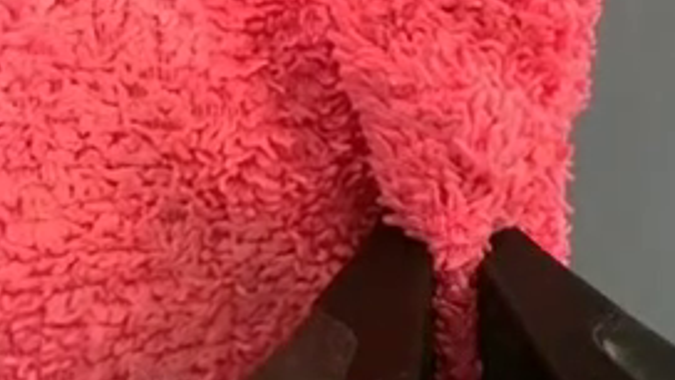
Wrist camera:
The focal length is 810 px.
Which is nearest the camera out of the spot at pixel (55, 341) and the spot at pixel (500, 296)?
spot at pixel (500, 296)
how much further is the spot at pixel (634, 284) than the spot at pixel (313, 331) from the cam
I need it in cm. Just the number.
4.2
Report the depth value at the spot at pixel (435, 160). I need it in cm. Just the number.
9.6
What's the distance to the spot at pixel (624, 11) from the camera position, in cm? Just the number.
10.6
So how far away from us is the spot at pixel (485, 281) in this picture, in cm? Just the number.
8.5
